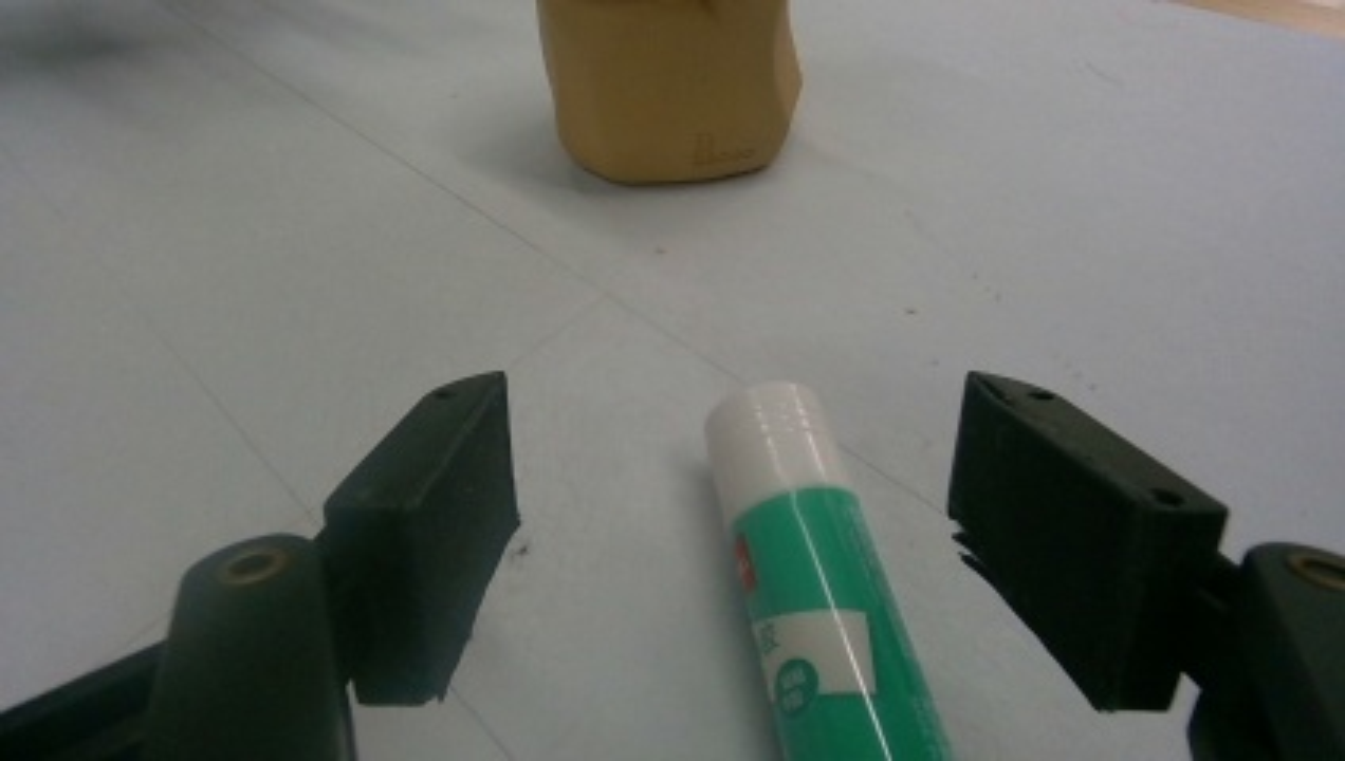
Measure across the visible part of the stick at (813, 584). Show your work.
Physical size ≈ 2.4 cm
Endpoints: (746, 605), (879, 565)
Size in pixels = √((879 - 746)² + (605 - 565)²) = 139 px
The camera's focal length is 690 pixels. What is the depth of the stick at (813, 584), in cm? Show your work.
Depth = focal length · physical size / size in pixels = 690 · 2.4 / 139 = 11.9 cm
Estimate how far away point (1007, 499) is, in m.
0.086
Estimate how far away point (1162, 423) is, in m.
0.165
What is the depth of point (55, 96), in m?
0.274
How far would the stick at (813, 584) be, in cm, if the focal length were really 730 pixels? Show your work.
Depth = focal length · physical size / size in pixels = 730 · 2.4 / 139 = 12.6 cm
